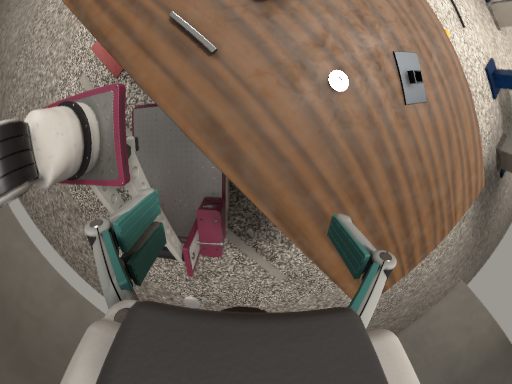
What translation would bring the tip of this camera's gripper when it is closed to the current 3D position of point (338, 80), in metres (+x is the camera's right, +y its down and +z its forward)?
(0.156, -0.223, 0.159)

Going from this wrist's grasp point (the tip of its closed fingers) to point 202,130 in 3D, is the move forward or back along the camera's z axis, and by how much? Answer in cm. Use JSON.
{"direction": "forward", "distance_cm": 19.0}

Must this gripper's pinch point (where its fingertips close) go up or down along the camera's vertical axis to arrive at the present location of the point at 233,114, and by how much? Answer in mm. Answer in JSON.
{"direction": "up", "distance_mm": 153}

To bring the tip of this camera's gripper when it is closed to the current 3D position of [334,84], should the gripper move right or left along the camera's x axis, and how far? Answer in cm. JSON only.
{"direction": "right", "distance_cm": 14.5}

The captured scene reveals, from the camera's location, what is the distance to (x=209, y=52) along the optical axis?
0.880ft

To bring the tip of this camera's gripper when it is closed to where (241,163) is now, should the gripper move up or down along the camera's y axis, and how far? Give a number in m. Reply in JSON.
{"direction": "up", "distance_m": 0.072}

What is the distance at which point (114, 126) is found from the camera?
29.0cm

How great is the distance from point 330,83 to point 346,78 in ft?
0.117

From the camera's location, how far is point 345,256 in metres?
0.105

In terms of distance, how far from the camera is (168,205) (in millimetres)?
1041

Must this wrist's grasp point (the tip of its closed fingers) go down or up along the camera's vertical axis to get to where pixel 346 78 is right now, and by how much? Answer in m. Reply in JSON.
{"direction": "up", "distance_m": 0.225}

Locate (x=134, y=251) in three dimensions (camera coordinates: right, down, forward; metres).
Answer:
(-0.071, 0.035, 0.095)

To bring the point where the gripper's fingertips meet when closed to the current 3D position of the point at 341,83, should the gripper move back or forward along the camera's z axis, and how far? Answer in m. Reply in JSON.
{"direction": "forward", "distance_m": 0.160}

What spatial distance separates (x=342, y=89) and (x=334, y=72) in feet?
0.112

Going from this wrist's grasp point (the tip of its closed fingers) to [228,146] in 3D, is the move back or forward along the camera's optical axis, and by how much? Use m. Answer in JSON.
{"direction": "forward", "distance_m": 0.202}

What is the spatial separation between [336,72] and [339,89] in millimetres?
32

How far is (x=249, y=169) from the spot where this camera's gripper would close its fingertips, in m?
0.228

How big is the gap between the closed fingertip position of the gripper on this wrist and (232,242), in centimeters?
134.6

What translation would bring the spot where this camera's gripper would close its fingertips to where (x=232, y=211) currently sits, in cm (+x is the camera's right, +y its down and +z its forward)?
(-15.5, 11.4, 120.2)

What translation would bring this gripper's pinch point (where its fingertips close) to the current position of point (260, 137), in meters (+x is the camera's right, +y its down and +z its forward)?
(0.015, -0.116, 0.198)
